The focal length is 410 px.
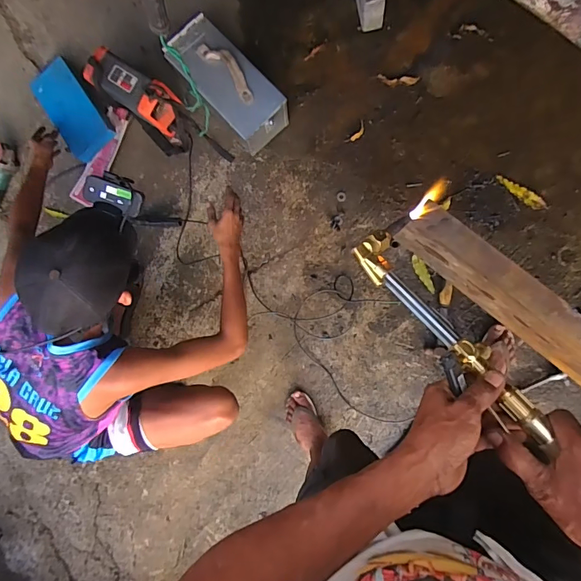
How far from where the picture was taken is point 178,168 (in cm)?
125.9

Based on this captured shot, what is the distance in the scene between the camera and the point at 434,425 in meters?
0.38

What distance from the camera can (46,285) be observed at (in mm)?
616

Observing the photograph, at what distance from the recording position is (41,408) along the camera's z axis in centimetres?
81.5

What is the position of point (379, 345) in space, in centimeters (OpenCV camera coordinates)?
(26.9, 16.7, 122.9)

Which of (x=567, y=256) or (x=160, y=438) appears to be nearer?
(x=160, y=438)

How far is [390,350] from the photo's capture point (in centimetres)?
122.6

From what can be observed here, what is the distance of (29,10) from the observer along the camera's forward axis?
1232 millimetres

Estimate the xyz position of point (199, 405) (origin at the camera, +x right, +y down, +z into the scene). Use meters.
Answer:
(-0.230, 0.290, 1.037)

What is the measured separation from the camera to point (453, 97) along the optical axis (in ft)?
3.90

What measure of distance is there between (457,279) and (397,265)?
2.023 ft

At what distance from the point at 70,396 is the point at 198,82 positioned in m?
0.84

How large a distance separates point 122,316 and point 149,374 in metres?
0.49

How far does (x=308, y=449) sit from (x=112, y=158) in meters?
1.07

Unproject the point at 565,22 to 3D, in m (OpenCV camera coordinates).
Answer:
(0.123, -0.120, 0.183)

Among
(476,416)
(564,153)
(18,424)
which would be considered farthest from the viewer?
(564,153)

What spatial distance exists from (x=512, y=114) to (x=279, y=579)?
1279 mm

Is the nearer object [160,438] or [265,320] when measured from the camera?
[160,438]

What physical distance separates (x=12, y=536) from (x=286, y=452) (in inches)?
44.18

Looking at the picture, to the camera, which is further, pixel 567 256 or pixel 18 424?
pixel 567 256

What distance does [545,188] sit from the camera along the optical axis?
1.16 meters

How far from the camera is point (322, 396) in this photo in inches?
49.78

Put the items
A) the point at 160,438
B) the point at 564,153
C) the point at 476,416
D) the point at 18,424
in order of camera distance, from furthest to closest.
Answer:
the point at 564,153 > the point at 160,438 > the point at 18,424 > the point at 476,416
